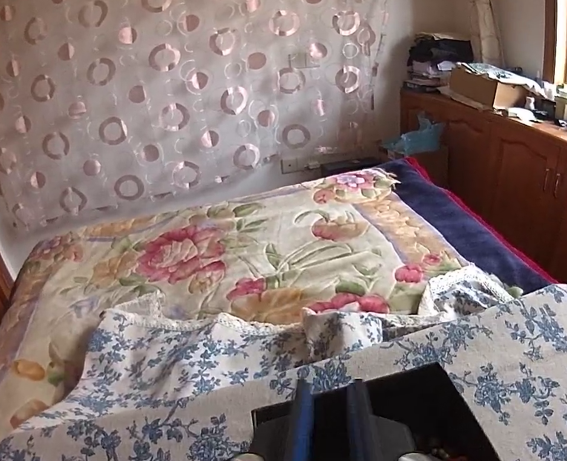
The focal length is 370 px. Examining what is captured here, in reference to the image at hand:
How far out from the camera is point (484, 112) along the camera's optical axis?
1.455 meters

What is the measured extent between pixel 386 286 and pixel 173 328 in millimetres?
485

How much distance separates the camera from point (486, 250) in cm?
90.1

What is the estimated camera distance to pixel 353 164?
6.790 ft

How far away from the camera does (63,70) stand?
1.514m

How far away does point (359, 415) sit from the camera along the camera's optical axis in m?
0.091

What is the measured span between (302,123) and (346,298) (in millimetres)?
1417

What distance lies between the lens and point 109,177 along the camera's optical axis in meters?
1.828

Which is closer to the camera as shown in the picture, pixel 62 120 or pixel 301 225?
pixel 301 225

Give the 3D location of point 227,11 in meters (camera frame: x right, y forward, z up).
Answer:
(-0.310, 1.634, 1.114)

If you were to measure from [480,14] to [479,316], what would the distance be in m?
1.957

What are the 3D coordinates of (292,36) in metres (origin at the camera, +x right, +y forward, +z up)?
(0.017, 1.769, 1.023)

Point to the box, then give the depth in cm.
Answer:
(439, 401), 21.1 cm

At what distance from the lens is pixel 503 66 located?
166.2 centimetres

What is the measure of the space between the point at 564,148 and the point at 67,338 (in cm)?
168.2

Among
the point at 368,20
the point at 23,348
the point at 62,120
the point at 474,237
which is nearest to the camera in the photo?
the point at 23,348

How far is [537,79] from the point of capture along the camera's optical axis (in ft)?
4.754

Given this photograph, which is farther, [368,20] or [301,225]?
[368,20]
